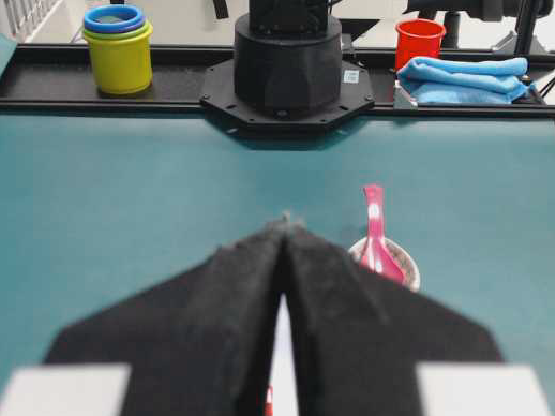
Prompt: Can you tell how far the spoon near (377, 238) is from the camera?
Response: 44.9 centimeters.

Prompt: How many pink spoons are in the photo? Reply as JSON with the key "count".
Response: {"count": 1}

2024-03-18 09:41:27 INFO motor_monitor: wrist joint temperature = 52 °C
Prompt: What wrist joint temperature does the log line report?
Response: 52 °C

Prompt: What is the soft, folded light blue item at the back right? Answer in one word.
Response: Cloth

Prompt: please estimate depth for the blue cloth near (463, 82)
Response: 63.8 centimeters.

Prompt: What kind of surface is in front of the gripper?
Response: A teal tabletop

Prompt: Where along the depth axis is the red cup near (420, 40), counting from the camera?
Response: 66.4 centimeters.

